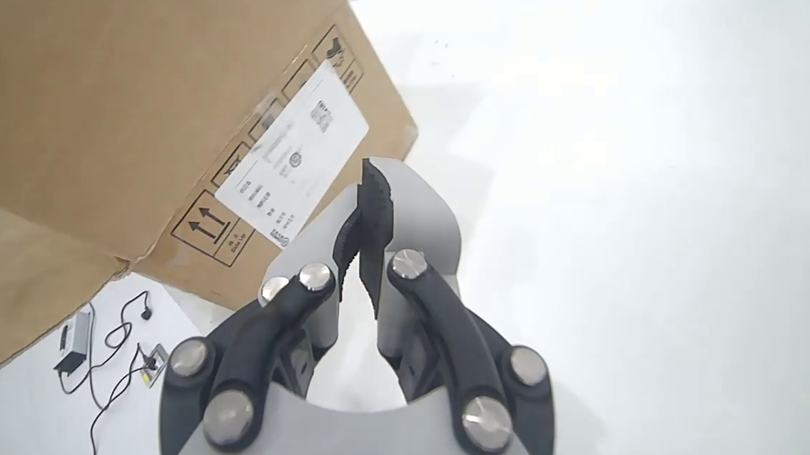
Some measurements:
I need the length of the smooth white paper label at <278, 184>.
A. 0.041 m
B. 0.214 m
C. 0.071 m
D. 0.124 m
D

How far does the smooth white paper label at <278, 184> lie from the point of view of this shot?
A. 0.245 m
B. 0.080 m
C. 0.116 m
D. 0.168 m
A

